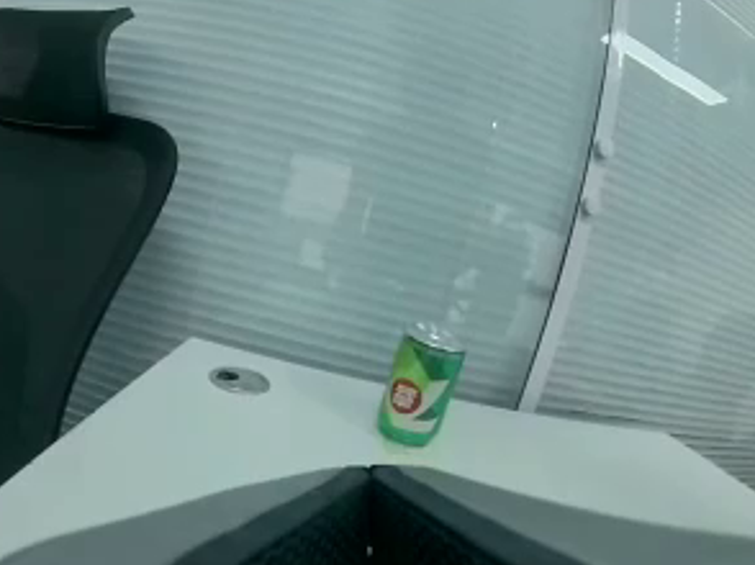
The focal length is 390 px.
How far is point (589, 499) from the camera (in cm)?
33.0
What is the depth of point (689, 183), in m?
0.583
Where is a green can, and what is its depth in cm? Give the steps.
Pixel: (427, 371)
Endpoints: (401, 442), (438, 330)
Apparent size = sqrt((438 - 401)**2 + (442 - 330)**2) = 118 px
True size ~ 11.5 cm
Depth = focal length * true size / apparent size = 390 * 11.5 / 118 = 38.0 cm
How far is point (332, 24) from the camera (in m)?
0.506
